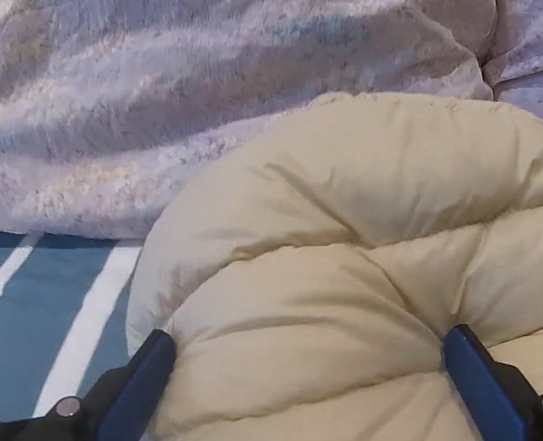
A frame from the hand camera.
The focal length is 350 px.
[INFO] bundled cream puffer jacket position in the image: column 369, row 267
[INFO] depth to point column 439, row 167: 0.10 m
[INFO] deeper of point column 542, row 134 and point column 493, row 75: point column 493, row 75
